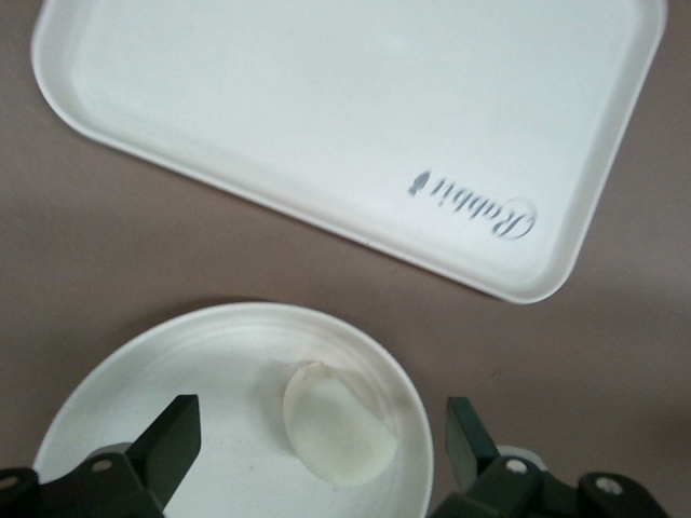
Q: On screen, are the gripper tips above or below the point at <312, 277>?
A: below
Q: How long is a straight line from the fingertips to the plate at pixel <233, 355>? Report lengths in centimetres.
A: 7.2 centimetres
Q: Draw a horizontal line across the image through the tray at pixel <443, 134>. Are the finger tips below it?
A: yes
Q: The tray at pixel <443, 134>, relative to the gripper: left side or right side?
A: right
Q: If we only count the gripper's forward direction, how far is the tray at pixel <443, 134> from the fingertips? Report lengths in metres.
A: 0.094 metres
